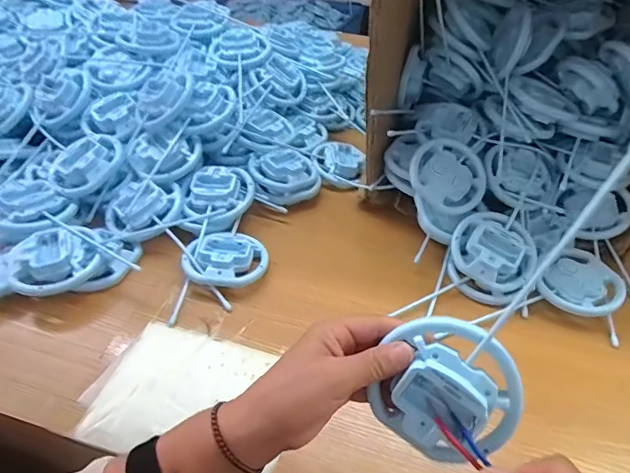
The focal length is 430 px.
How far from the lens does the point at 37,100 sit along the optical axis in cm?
75.5

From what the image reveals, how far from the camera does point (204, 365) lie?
47.0 cm

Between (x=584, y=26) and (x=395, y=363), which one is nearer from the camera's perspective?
(x=395, y=363)

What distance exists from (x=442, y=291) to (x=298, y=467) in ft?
0.869

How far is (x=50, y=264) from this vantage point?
52.7 cm

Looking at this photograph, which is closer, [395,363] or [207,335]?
[395,363]

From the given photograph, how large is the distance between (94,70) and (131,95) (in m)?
0.104

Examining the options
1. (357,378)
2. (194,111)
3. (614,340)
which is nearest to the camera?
(357,378)

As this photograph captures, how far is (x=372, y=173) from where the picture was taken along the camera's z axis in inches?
24.31

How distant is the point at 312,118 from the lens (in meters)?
0.795

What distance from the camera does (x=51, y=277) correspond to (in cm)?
53.1

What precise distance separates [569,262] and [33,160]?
32.73 inches

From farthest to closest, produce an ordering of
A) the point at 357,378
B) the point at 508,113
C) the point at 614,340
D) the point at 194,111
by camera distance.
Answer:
1. the point at 194,111
2. the point at 508,113
3. the point at 614,340
4. the point at 357,378

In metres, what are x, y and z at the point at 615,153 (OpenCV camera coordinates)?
(0.433, -0.120, 0.592)

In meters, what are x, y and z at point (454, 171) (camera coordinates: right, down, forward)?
(0.188, -0.087, 0.563)

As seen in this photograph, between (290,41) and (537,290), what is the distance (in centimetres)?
64.2

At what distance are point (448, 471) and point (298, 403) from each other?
205mm

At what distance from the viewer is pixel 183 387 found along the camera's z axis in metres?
0.453

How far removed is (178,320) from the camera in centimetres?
51.8

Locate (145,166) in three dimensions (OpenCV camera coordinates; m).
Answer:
(-0.250, -0.104, 0.653)

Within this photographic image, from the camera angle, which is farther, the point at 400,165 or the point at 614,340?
the point at 400,165

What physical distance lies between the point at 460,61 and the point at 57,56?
0.710m

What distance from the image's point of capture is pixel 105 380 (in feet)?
1.528
